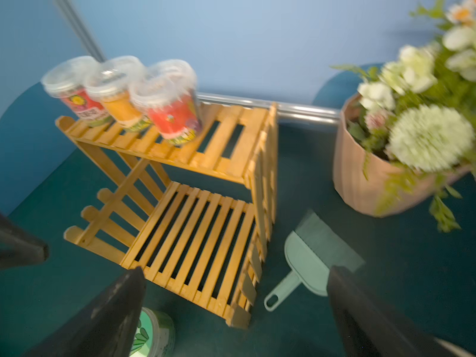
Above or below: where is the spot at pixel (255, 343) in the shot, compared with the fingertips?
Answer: Below.
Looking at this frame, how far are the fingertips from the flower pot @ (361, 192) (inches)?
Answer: 14.8 in.
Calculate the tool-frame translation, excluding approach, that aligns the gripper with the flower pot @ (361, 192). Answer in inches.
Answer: 9.5 in right, 4.9 in down.
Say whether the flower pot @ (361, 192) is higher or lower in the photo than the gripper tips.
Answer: Higher.
